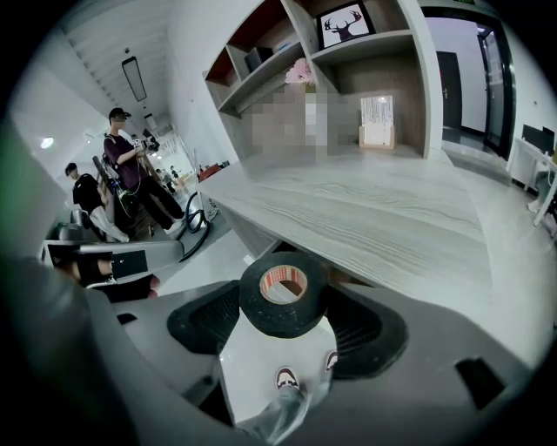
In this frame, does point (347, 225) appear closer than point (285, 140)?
Yes

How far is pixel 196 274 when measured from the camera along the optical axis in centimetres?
87.1

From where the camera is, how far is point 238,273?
109.4 centimetres

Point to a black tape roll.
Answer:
[283,293]

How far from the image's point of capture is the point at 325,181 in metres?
0.226

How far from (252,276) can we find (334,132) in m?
0.445

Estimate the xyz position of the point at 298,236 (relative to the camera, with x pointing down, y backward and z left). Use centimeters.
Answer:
(1.9, -14.7, -1.9)

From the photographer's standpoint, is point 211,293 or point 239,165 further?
point 239,165

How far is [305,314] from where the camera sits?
0.239 feet

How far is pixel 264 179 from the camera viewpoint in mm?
339

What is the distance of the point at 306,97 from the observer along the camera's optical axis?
327 millimetres

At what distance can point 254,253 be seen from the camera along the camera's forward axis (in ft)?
3.439

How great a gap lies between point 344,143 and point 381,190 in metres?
0.323

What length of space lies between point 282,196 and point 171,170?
4803mm

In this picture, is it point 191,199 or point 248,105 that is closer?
point 248,105

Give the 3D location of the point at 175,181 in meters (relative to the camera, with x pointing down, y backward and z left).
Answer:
(-1.185, -3.382, 3.361)

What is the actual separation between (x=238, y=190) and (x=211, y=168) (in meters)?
1.316

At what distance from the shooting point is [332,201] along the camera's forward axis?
0.578 ft
